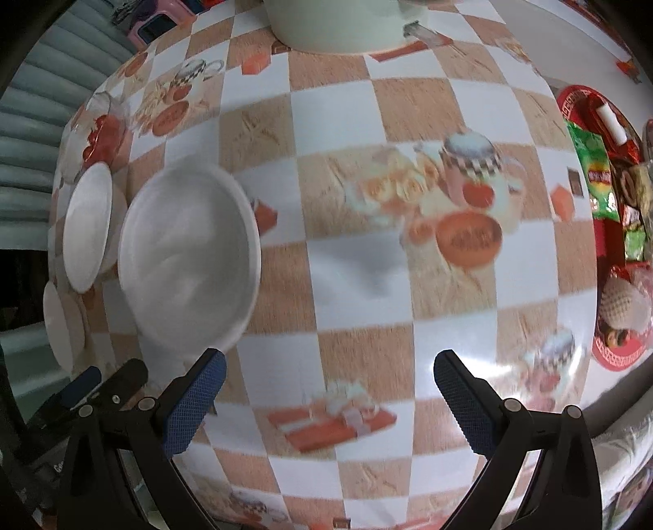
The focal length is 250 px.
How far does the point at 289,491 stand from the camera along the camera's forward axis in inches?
7.14

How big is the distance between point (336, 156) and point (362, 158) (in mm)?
17

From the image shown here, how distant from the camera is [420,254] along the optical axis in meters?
0.148

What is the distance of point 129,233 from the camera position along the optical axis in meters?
0.146

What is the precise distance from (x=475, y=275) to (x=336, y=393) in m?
0.122

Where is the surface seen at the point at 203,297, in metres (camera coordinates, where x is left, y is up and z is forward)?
(0.095, -0.015, 0.175)

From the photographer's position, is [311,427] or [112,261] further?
[112,261]

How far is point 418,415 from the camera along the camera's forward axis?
0.155m

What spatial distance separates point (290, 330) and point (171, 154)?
0.184m

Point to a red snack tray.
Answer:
[608, 228]

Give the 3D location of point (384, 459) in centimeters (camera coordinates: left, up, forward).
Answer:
(-4.5, -14.6, 16.2)

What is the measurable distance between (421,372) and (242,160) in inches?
7.67

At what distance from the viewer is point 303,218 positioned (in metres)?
0.158

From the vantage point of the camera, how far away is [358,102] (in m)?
0.145

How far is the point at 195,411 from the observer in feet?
0.237

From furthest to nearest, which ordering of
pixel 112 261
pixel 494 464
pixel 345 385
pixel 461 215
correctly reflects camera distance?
pixel 112 261 > pixel 345 385 > pixel 461 215 > pixel 494 464

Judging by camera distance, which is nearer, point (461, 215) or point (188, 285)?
point (461, 215)

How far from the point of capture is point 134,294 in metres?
0.154
